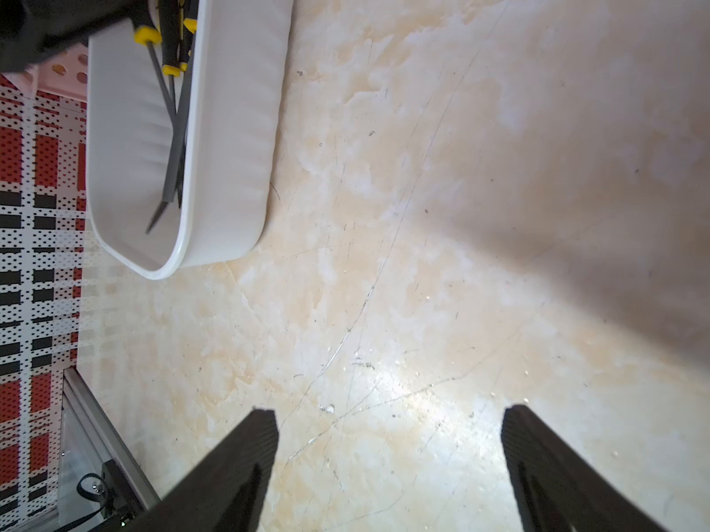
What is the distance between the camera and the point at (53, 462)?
Approx. 612 mm
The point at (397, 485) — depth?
Approx. 182 mm
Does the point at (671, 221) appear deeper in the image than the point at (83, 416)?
No
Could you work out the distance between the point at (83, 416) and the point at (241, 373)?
Approx. 438 mm
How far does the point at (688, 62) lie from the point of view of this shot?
Approx. 98 mm
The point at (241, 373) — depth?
Approx. 271 mm
